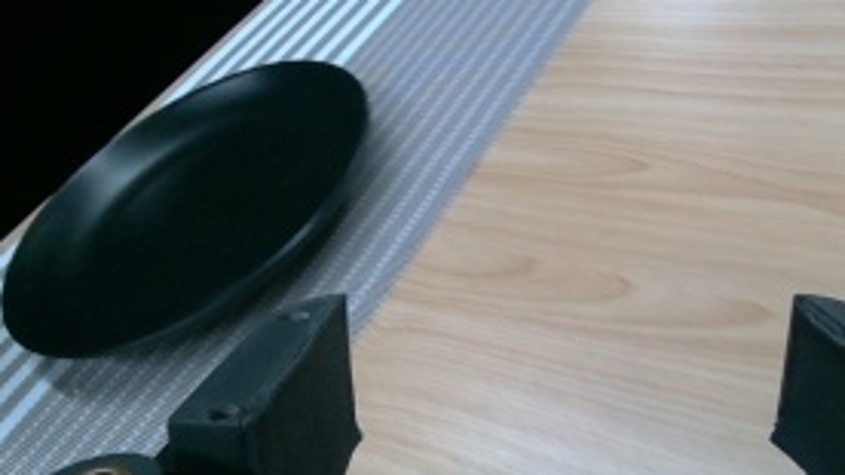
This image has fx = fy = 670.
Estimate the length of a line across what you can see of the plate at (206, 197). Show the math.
Physical size ≈ 20.3 cm
Opposite edges: (8, 324), (366, 100)
Apparent size = √((366 − 8)² + (324 − 100)²) = 422 px
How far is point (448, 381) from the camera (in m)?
0.246
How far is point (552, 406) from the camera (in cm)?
22.6
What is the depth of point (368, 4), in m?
0.477
